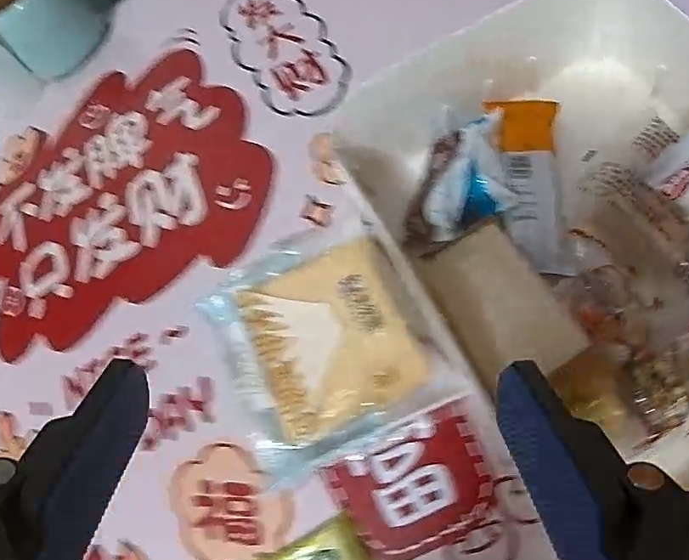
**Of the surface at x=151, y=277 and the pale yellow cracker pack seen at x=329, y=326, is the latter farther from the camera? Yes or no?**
no

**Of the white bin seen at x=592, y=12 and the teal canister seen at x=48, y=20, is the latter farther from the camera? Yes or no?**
yes

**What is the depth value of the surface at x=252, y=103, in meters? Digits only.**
0.431

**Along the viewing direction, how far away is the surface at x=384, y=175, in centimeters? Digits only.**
35.3

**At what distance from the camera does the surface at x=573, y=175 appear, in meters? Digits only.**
0.325

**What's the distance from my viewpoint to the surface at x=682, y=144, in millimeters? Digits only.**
229

